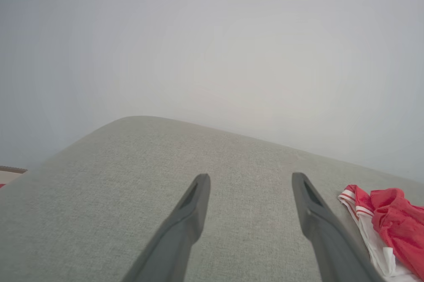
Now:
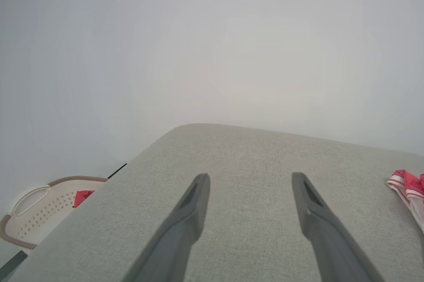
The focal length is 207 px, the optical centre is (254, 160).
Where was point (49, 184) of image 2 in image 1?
out of view
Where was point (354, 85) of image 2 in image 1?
[316, 95]
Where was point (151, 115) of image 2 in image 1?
[96, 101]
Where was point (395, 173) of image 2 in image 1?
[347, 188]
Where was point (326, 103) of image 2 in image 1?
[288, 109]
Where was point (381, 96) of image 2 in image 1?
[341, 108]
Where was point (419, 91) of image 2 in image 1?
[375, 107]
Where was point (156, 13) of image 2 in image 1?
out of view
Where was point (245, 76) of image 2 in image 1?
[206, 71]
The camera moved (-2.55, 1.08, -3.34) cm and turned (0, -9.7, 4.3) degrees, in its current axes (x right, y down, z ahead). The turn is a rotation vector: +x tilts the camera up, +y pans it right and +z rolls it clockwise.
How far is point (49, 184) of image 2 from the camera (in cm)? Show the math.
Match in image 1: out of view, so can't triangulate
Depth ≈ 60.6 cm
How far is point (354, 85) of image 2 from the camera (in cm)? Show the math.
Match in image 1: (316, 95)
Lens distortion: small
Without the rotation = (316, 95) rotated by (0, 9.7, -4.3) degrees = (351, 85)
Disparity in x = 351 - 354 = -3 px, too small to triangulate
Depth ≈ 62.1 cm
